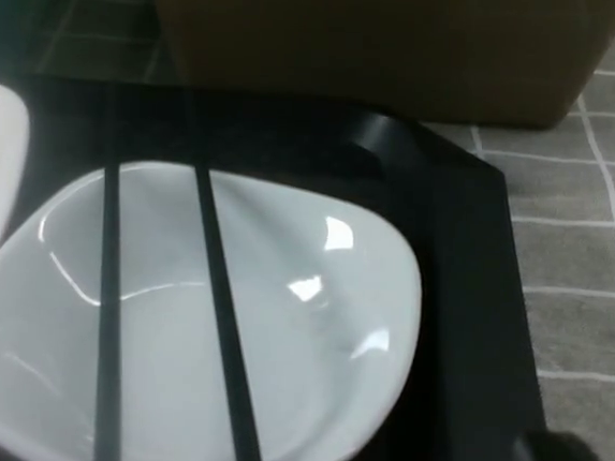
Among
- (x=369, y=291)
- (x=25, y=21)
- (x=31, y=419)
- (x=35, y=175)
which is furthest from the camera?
(x=25, y=21)

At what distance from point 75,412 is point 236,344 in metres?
0.05

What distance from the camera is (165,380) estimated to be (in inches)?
11.40

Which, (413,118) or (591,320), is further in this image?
(413,118)

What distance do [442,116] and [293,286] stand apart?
0.451 feet

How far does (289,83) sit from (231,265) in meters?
0.12

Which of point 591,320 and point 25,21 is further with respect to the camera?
point 25,21

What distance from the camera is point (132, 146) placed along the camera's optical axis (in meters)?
0.39

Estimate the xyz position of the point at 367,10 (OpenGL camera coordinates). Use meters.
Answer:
(0.023, 0.083, -0.367)

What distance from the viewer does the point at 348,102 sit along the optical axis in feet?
1.31

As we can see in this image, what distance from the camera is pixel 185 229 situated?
1.048 ft

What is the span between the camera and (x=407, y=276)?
28.7 centimetres

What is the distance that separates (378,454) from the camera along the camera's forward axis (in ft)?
0.91

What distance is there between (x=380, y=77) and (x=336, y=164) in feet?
0.14

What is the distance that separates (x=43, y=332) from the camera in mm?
288

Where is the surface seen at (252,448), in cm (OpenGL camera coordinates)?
(-1.4, -5.4, -24.0)

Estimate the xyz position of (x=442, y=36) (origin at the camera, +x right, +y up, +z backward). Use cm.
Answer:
(5.2, 7.5, -37.7)

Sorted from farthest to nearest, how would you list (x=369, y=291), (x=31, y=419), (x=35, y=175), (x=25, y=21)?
1. (x=25, y=21)
2. (x=35, y=175)
3. (x=369, y=291)
4. (x=31, y=419)

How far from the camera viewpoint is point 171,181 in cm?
32.2

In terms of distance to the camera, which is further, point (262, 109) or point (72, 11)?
point (72, 11)

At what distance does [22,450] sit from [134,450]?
0.04m

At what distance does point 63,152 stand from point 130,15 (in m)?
0.12

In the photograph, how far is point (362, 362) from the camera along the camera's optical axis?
0.27 m
